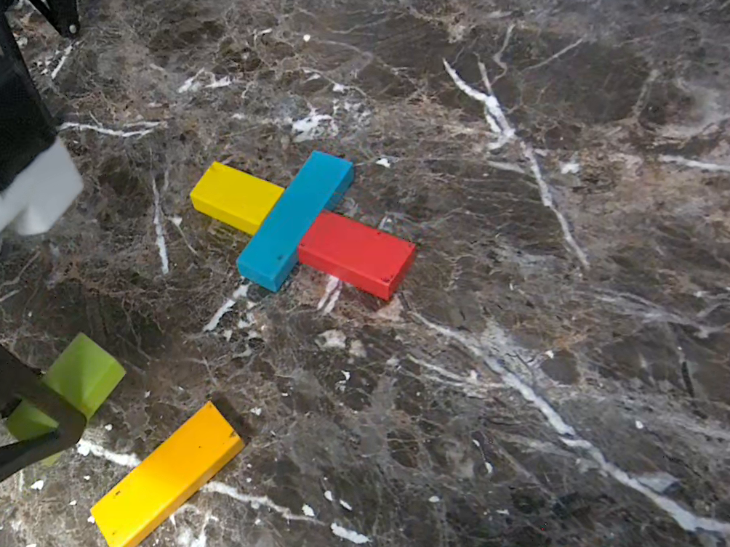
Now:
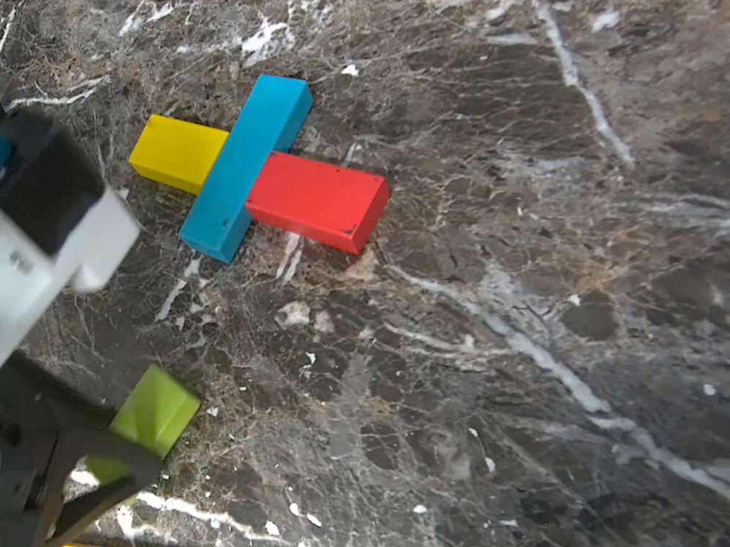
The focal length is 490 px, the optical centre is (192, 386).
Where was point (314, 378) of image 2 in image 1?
[348, 392]
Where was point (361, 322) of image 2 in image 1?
[388, 352]
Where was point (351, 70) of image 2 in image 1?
[384, 162]
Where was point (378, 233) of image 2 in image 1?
[404, 286]
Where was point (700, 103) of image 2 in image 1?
[631, 234]
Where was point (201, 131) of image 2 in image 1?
[260, 183]
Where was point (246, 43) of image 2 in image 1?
[296, 124]
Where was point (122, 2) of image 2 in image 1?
[182, 66]
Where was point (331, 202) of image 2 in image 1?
[370, 256]
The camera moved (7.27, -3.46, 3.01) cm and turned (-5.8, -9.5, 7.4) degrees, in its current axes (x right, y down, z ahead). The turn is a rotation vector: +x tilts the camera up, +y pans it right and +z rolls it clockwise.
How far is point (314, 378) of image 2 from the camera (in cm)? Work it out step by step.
Match in image 1: (348, 392)
Lens distortion: small
Corrected for the turn = (348, 392) rotated by (5.8, 9.5, -7.4) degrees = (441, 314)
Parallax in x = 441 − 314 = 127 px
Pixels from centre = 441 − 192 = 249 px
Depth = (focal length × move right − pixels from centre × move ahead) / parallax = (490 × 7.27 − 249 × 3.01) / 127 = (3562.3 − 749.49) / 127 = 2812.81 / 127 = 22.1 cm
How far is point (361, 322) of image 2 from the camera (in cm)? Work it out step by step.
Match in image 1: (388, 352)
Lens distortion: small
Corrected for the turn = (388, 352) rotated by (5.8, 9.5, -7.4) degrees = (484, 263)
Parallax in x = 484 − 361 = 123 px
Pixels from centre = 484 − 192 = 292 px
Depth = (focal length × move right − pixels from centre × move ahead) / parallax = (490 × 7.27 − 292 × 3.01) / 123 = (3562.3 − 878.92) / 123 = 2683.38 / 123 = 21.8 cm
